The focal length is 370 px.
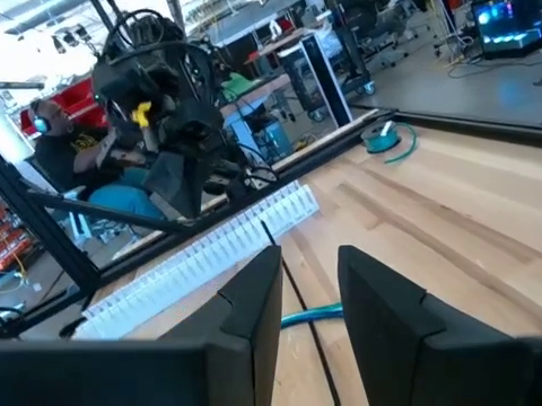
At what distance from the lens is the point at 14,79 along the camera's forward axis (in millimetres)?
3655

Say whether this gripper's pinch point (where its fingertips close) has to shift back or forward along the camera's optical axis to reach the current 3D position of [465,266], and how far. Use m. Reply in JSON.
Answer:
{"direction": "forward", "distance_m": 0.218}

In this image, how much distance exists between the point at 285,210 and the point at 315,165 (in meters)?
0.218

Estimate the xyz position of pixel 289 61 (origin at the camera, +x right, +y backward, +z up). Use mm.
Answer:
(154, -2961, 1157)

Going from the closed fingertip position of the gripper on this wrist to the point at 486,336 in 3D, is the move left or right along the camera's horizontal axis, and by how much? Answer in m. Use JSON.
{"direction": "right", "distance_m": 0.021}

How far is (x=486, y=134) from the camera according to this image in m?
0.510

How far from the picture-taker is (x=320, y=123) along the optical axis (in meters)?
3.472

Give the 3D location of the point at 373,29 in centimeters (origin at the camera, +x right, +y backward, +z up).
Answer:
(103.5, -363.9, 175.4)

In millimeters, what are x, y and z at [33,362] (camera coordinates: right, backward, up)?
(-22, -34, -15)

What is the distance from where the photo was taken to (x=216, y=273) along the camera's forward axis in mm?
555

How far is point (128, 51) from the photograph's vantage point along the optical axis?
0.445 m

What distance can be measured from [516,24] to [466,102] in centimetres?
85.9

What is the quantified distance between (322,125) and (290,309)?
313.4cm

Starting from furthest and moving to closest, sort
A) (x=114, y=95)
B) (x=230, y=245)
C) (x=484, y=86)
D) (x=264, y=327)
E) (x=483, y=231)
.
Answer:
(x=484, y=86) > (x=230, y=245) > (x=114, y=95) > (x=483, y=231) > (x=264, y=327)

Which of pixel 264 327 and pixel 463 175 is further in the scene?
pixel 463 175

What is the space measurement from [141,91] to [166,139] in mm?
68

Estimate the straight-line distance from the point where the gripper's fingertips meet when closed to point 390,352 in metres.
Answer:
0.041

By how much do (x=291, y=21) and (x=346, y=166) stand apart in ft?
13.102

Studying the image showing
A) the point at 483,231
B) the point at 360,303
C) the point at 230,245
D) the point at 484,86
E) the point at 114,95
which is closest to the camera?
the point at 360,303

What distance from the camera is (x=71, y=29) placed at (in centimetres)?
375.6

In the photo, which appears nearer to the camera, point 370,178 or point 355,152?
point 370,178

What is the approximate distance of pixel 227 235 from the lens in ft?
1.787

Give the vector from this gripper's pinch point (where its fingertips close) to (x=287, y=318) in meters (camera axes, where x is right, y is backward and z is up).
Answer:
(0.004, -0.272, -0.103)

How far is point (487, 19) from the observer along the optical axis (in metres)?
3.015

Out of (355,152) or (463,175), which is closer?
(463,175)

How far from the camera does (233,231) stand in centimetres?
54.6

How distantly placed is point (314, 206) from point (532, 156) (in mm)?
292
